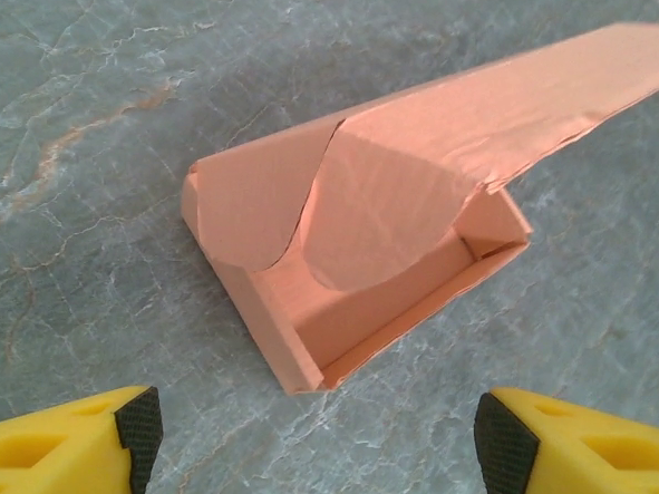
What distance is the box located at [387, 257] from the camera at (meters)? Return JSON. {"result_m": 0.083}
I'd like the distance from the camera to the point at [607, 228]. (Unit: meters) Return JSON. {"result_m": 0.335}
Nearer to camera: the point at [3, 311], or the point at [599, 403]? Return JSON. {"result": "point at [3, 311]"}
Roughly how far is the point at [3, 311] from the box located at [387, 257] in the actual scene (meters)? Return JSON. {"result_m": 0.169}
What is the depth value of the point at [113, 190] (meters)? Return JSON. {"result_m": 0.205}
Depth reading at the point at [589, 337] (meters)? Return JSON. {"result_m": 0.287}
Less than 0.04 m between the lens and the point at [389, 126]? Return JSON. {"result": false}
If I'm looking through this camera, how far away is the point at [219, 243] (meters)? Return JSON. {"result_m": 0.152}
